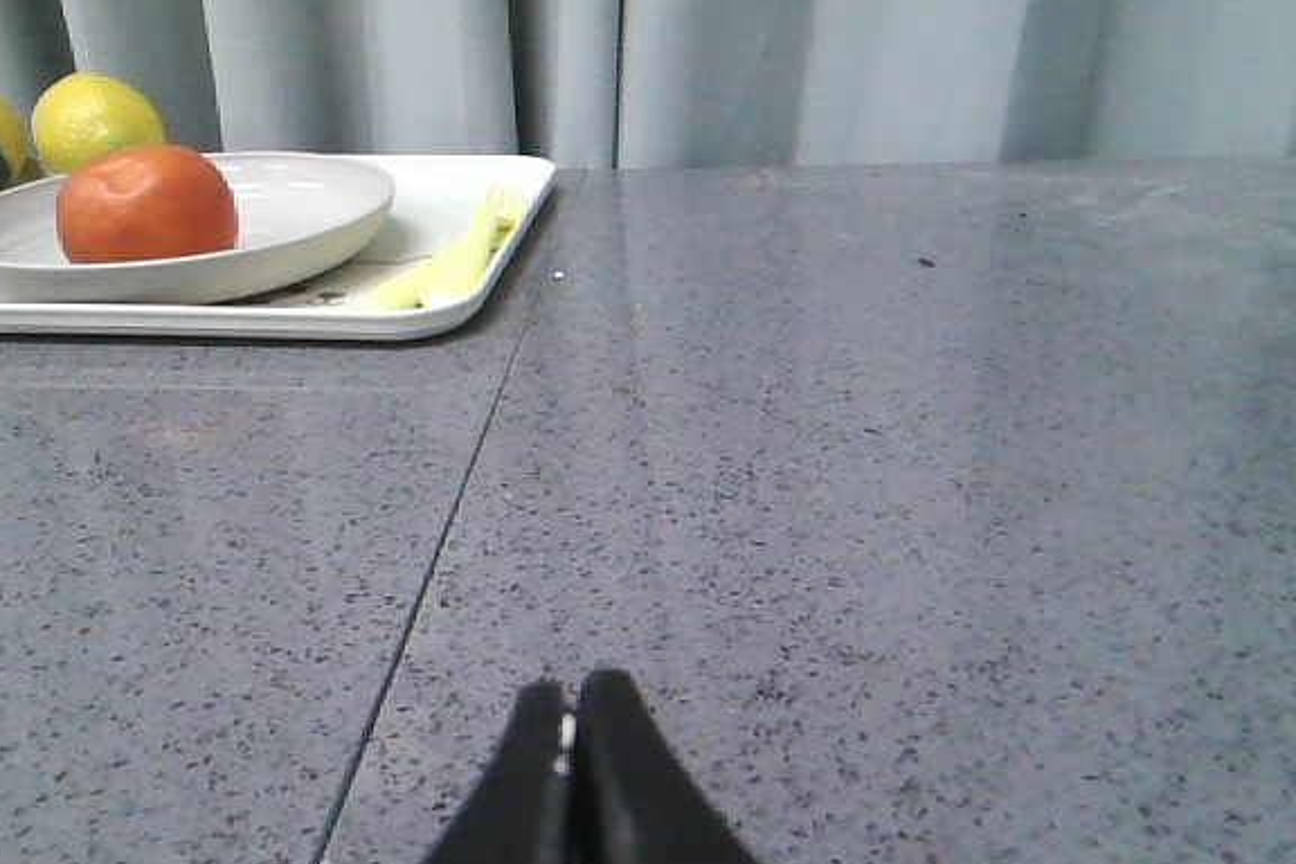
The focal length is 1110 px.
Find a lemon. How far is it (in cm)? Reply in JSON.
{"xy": [88, 113], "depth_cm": 60.1}
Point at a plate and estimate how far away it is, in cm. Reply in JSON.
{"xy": [309, 208], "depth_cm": 58.3}
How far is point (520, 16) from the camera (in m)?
0.67
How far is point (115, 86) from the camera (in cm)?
61.9
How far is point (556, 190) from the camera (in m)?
0.64
